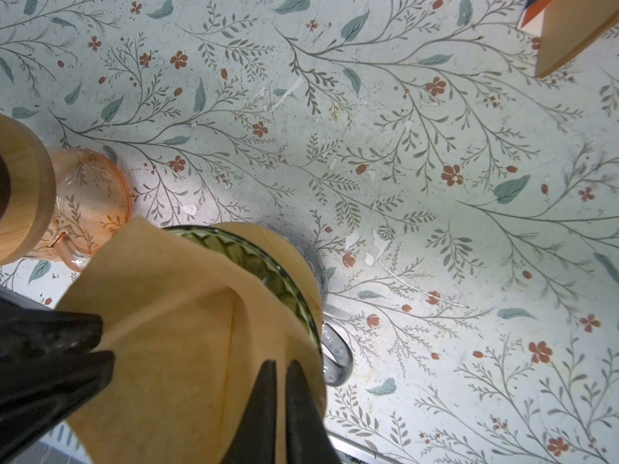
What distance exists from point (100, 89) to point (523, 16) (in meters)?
0.40

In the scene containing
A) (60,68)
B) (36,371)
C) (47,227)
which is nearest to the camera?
(36,371)

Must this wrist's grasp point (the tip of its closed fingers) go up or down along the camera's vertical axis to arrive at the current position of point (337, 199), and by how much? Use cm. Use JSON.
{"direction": "up", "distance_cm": 7.7}

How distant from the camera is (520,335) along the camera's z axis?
253 mm

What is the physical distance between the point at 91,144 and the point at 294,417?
0.31m

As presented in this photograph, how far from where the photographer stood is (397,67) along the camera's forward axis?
0.801 ft

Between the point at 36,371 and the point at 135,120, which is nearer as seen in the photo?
the point at 36,371

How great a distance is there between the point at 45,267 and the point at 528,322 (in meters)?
0.47

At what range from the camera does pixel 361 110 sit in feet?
0.81

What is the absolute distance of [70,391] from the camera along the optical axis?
0.07m

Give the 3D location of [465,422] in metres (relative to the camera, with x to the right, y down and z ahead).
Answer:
(0.139, 0.161, 0.256)

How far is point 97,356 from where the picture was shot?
7.5 cm

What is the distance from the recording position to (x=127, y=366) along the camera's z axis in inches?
3.82

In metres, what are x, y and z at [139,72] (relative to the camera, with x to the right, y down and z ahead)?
(-0.172, -0.151, 0.242)

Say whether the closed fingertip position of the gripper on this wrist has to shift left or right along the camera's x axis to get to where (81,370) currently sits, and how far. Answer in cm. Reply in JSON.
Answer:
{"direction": "left", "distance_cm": 5.4}

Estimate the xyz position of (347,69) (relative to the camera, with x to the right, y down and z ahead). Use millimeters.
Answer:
(33, -142, 244)

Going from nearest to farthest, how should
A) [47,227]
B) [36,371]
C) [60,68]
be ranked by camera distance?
[36,371] → [47,227] → [60,68]

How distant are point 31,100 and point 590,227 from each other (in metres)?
0.55

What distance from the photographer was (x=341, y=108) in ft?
0.80

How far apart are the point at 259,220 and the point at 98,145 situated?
18.4cm

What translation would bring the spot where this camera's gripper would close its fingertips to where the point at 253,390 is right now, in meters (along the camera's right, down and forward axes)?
(-0.006, -0.004, -0.017)

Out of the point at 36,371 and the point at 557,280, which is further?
the point at 557,280

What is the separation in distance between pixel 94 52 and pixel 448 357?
17.50 inches

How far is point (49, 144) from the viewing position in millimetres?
244

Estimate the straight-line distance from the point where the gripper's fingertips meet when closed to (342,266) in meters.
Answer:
0.16

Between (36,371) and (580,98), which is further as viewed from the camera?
(580,98)

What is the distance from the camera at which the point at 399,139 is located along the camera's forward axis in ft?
0.81
